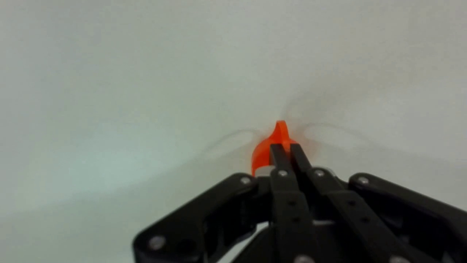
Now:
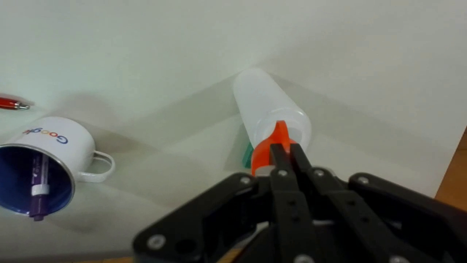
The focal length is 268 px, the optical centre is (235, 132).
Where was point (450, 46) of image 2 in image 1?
out of view
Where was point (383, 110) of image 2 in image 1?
out of view
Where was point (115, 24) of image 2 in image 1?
hidden
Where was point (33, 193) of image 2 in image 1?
out of view
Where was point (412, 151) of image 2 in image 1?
out of view
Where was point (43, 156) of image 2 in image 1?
out of view
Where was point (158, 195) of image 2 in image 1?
out of view
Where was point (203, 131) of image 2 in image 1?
out of view
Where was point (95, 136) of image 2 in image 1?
out of view
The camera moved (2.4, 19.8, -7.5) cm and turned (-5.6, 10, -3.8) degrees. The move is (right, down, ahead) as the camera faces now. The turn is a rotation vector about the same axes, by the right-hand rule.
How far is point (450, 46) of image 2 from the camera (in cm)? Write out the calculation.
Match in image 1: out of view, so can't triangulate
Depth by eye ≈ 37.2 cm
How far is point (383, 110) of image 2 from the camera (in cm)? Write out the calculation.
Match in image 1: out of view, so can't triangulate
Depth by eye ≈ 40.8 cm
